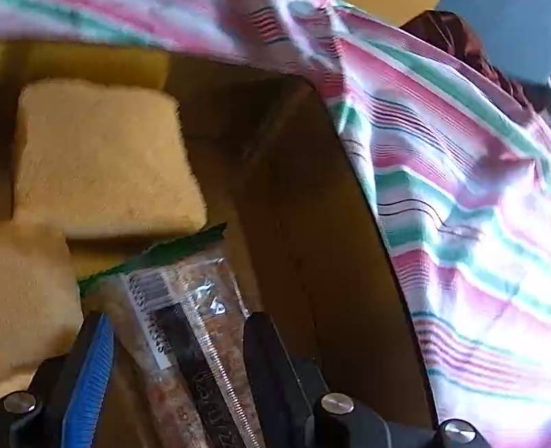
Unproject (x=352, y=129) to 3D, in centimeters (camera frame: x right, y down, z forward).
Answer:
(4.3, -5.0, 22.6)

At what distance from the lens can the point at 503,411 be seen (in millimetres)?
223

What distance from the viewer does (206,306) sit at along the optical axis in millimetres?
135

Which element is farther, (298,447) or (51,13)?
(51,13)

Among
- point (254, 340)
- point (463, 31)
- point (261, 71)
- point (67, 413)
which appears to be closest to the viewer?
point (67, 413)

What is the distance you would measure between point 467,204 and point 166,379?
253mm

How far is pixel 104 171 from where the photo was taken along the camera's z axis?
125 millimetres

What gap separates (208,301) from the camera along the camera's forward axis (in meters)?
0.136

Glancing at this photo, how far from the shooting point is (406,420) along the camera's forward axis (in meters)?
0.131

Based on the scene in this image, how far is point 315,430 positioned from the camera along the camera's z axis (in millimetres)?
77

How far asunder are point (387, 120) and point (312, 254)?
6.73 inches

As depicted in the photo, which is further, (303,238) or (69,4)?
(69,4)

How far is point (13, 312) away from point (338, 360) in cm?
12.0

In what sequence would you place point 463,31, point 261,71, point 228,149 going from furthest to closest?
point 463,31
point 228,149
point 261,71

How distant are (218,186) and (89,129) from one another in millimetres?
72

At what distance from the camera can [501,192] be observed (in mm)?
315

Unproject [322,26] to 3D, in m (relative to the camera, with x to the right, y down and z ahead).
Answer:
(0.040, -0.140, 0.281)

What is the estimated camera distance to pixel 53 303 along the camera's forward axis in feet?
0.352

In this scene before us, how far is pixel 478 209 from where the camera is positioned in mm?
289

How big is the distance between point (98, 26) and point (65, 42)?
3.83 inches

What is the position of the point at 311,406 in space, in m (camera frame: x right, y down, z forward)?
(0.009, 0.037, 0.081)

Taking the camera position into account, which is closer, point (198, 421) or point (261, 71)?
point (198, 421)
